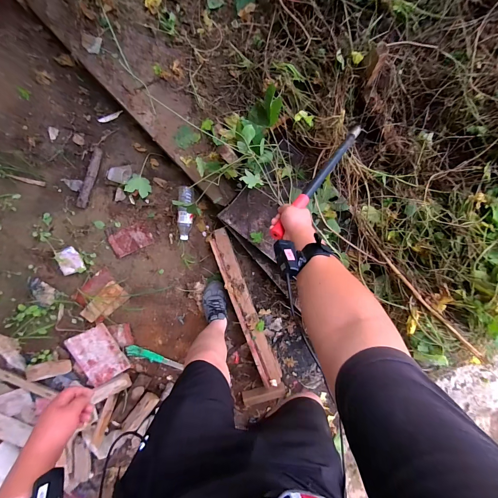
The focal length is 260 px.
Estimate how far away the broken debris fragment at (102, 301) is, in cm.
111.8
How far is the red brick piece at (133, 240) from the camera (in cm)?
111.6
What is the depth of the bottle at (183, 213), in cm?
111.6
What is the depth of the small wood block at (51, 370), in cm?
111.1
